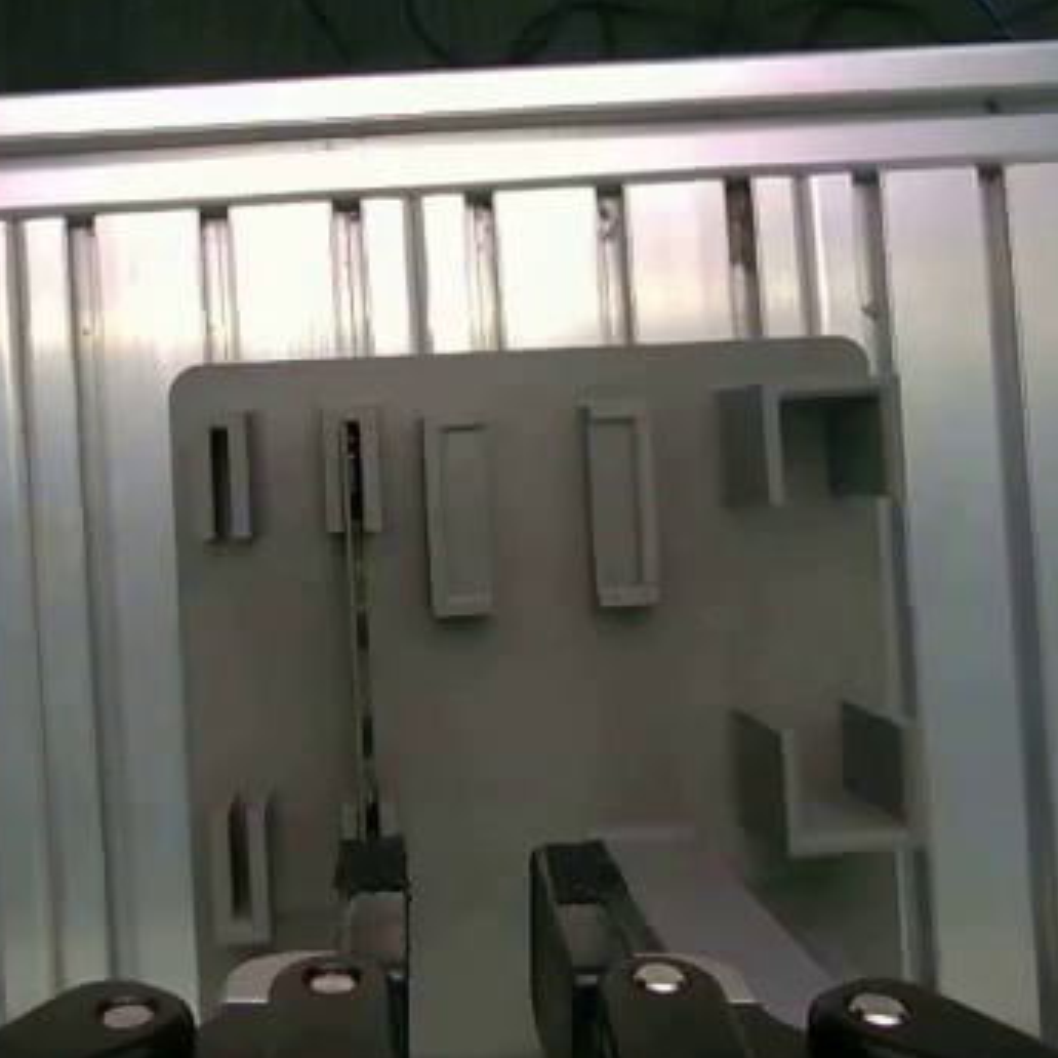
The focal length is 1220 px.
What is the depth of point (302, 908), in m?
0.348
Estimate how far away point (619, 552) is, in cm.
34.9
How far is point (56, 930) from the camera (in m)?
0.355
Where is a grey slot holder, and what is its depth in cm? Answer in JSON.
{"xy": [853, 816], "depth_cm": 33.0}
